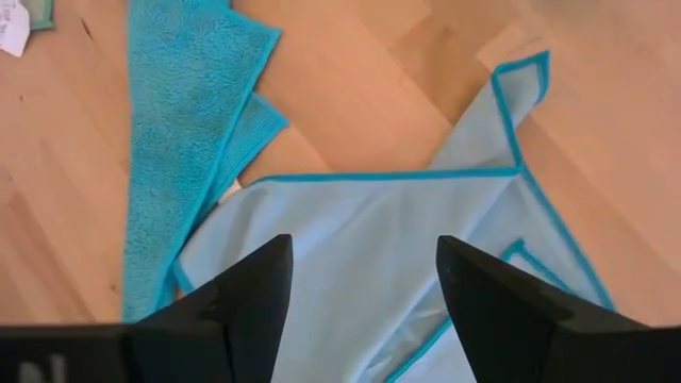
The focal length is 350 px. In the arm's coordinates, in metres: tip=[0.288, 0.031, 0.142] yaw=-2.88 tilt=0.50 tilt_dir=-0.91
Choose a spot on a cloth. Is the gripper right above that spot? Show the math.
Cloth: at (365, 221)
Going straight down, the gripper lands at: (394, 236)
Offset right in the picture: about -0.022 m
Offset up in the picture: about 0.011 m
Picture right, in the arm's axes = (cos(yaw), sin(yaw)) = (cos(-2.88), sin(-2.88)) = (-0.966, -0.259)
Picture up, in the arm's axes = (-sin(yaw), cos(yaw)) = (0.259, -0.966)
Move = offset right * picture right + offset up * picture up = -0.022 * (-0.966, -0.259) + 0.011 * (0.259, -0.966) = (0.024, -0.005) m
New position = tip + move = (0.288, 0.031) + (0.024, -0.005) = (0.312, 0.026) m
Length of the move = sqrt(0.024^2 + (-0.005)^2) = 0.025 m
Lined up (within 0.02 m)? 0.025 >= 0.02, so no
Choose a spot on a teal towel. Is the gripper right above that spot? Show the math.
Teal towel: at (206, 123)
Going straight down, the gripper lands at: (394, 236)
Offset right in the picture: about -0.152 m
Offset up in the picture: about 0.091 m
Picture right, in the arm's axes = (cos(yaw), sin(yaw)) = (cos(-2.88), sin(-2.88)) = (-0.966, -0.259)
Picture up, in the arm's axes = (-sin(yaw), cos(yaw)) = (0.259, -0.966)
Move = offset right * picture right + offset up * picture up = -0.152 * (-0.966, -0.259) + 0.091 * (0.259, -0.966) = (0.170, -0.049) m
New position = tip + move = (0.288, 0.031) + (0.170, -0.049) = (0.458, -0.018) m
Length of the move = sqrt(0.170^2 + (-0.049)^2) = 0.177 m
Lined up (within 0.02 m)? 0.177 >= 0.02, so no
